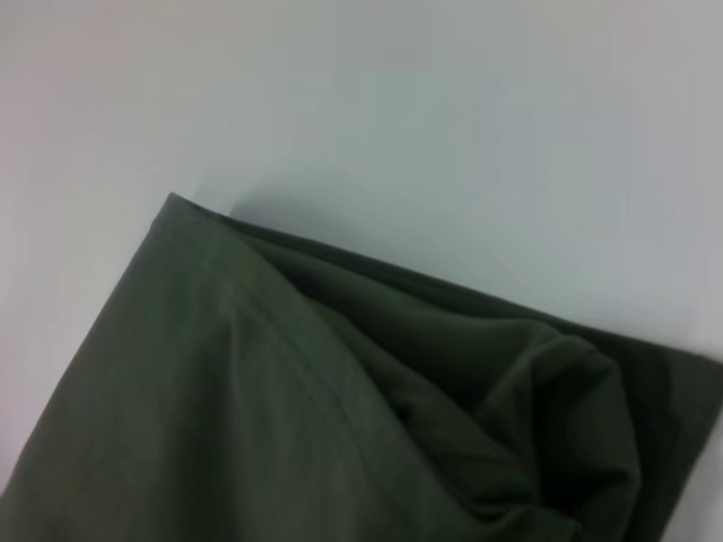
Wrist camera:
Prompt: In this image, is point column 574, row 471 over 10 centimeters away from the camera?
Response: yes

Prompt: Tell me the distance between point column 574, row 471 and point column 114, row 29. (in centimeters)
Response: About 41.6 centimeters, straight-line.

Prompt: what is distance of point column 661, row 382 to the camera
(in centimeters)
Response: It's about 21.2 centimeters away.

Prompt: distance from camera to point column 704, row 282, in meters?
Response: About 0.215 meters from the camera.

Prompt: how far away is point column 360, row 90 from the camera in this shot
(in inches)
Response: 12.7 inches or so.

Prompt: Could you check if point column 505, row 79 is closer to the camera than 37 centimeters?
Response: yes

